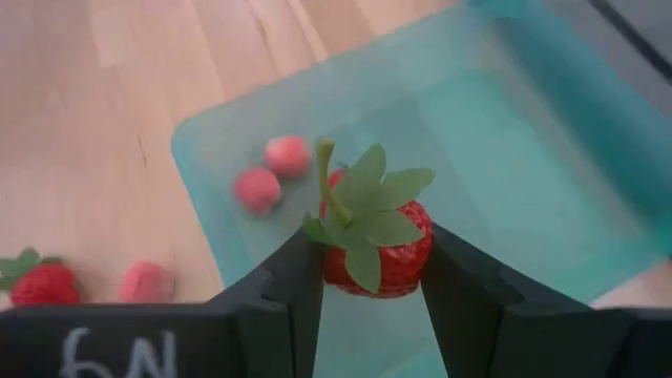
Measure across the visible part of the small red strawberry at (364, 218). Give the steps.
Actual size ≈ 3.2 cm
Opposite edges: (321, 210), (431, 232)
Apparent size = sqrt((431 - 321)^2 + (232 - 210)^2) = 112 px
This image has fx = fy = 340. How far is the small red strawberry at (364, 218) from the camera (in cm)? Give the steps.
Distance = focal length * actual size / apparent size = 340 * 3.2 / 112 = 9.7 cm
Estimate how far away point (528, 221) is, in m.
0.24
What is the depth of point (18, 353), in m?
0.04
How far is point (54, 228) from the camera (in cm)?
24.0
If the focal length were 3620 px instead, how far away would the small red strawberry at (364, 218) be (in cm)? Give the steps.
Distance = focal length * actual size / apparent size = 3620 * 3.2 / 112 = 103.4 cm
